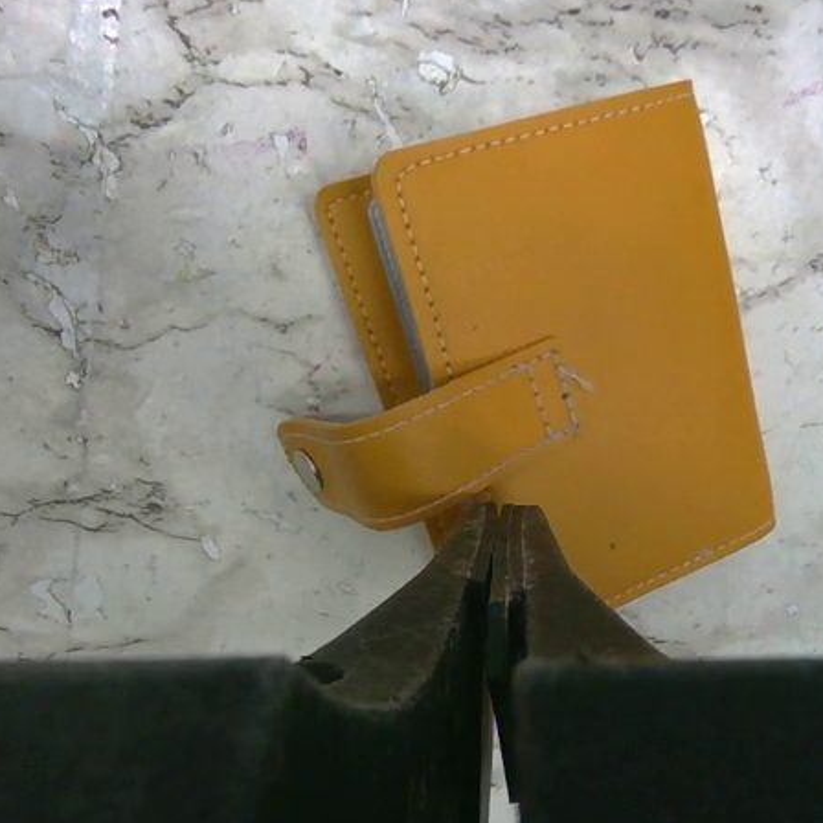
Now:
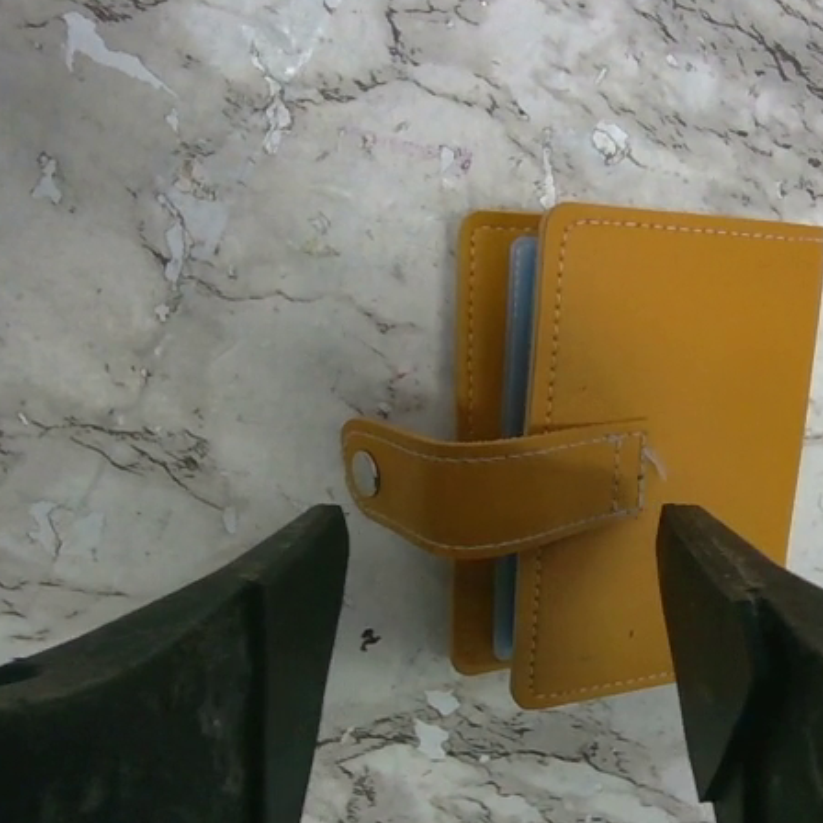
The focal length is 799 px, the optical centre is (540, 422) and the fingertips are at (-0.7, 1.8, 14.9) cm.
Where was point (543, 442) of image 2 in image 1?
[448, 392]
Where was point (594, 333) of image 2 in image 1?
[465, 272]
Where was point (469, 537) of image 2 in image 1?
[408, 503]
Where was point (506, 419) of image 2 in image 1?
[421, 379]
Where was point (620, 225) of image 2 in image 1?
[453, 155]
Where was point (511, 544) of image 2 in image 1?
[447, 499]
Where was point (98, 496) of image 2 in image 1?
[85, 562]
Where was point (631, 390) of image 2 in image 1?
[524, 315]
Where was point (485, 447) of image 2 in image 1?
[394, 415]
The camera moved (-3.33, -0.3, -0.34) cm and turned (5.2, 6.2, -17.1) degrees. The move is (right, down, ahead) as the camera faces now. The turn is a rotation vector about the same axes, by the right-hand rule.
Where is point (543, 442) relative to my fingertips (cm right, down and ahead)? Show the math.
In image 1: (448, 392)
Lens distortion: small
With the camera's turn undone = (448, 392) rotated by (-5.2, -6.2, 17.1) degrees = (363, 424)
Parallax in x = 363 - 543 = -180 px
Pixels from centre = 363 - 540 = -177 px
Depth = (focal length · move right - pixels from centre · move ahead) / parallax = (799 · (-3.33) - (-177) · (-0.34)) / (-180) = (-2660.67 - 60.18) / (-180) = -2720.85 / (-180) = 15.1 cm
Right of the camera = (x - centre x) · depth / focal length = (543 - 540) · 15.1 / 799 = 0.1 cm
Down from the camera = (y - centre y) · depth / focal length = (442 - 422) · 15.1 / 799 = 0.4 cm
Offset = (right, down, depth) - fingertips = (0.1, 0.4, 15.1) - (-0.7, 1.8, 14.9) = (0.8, -1.4, 0.2) cm
Between the fingers? maybe
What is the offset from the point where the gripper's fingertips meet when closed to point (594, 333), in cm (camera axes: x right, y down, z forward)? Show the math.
In image 1: (465, 272)
Lens distortion: small
With the camera's turn undone = (465, 272) rotated by (-5.2, -6.2, 17.1) degrees = (416, 315)
Parallax in x = 416 - 594 = -178 px
Pixels from centre = 416 - 540 = -124 px
Depth = (focal length · move right - pixels from centre · move ahead) / parallax = (799 · (-3.33) - (-124) · (-0.34)) / (-178) = (-2660.67 - 42.16) / (-178) = -2702.83 / (-178) = 15.2 cm
Right of the camera = (x - centre x) · depth / focal length = (594 - 540) · 15.2 / 799 = 1.0 cm
Down from the camera = (y - centre y) · depth / focal length = (333 - 422) · 15.2 / 799 = -1.7 cm
Offset = (right, down, depth) - fingertips = (1.0, -1.7, 15.2) - (-0.7, 1.8, 14.9) = (1.7, -3.5, 0.3) cm
Between the fingers? no
